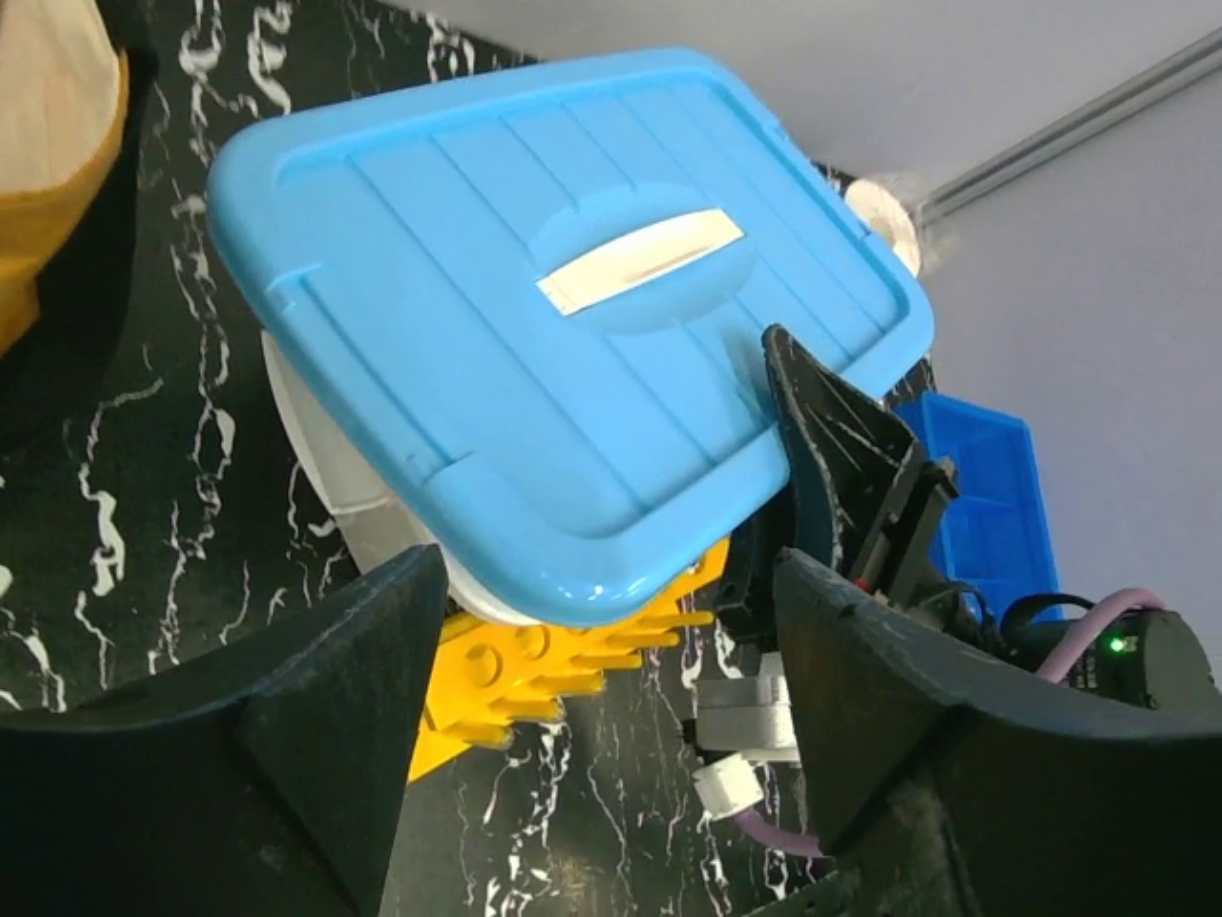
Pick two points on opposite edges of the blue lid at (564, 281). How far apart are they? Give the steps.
True size ≈ 23.4 cm
Edge pixels: (398, 92), (761, 505)
Apparent size = √((761 − 398)² + (505 − 92)²) = 550 px
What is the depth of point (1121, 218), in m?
0.784
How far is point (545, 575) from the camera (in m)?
0.240
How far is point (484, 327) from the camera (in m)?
0.292
